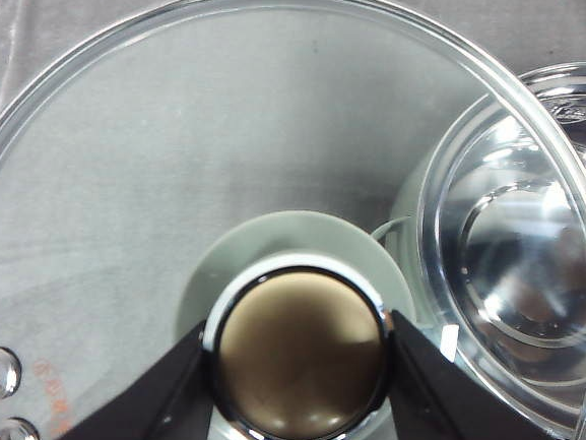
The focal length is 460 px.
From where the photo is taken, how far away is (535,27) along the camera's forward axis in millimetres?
470

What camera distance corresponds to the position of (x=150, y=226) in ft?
1.488

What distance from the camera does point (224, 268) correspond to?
0.128m

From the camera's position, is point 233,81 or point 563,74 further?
point 233,81

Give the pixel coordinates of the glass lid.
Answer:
(172,155)

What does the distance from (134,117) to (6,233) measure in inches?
6.59

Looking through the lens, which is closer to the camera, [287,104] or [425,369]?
[425,369]

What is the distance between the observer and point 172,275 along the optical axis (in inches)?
17.31

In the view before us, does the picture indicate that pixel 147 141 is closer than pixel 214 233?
No

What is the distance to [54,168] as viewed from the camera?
476mm

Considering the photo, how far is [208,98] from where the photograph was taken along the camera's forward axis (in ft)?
1.582

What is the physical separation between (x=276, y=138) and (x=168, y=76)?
5.40 inches

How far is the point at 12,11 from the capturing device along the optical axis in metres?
0.528

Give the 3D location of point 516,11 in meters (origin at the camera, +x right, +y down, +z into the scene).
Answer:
(0.233, -0.218, 0.476)

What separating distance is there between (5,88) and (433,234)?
471 millimetres

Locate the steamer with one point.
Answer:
(538,268)

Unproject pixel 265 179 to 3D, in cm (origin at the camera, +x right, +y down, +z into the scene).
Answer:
(-2.7, -4.0, 45.6)

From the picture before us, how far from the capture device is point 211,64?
491 millimetres

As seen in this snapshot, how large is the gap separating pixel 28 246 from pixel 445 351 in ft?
1.297
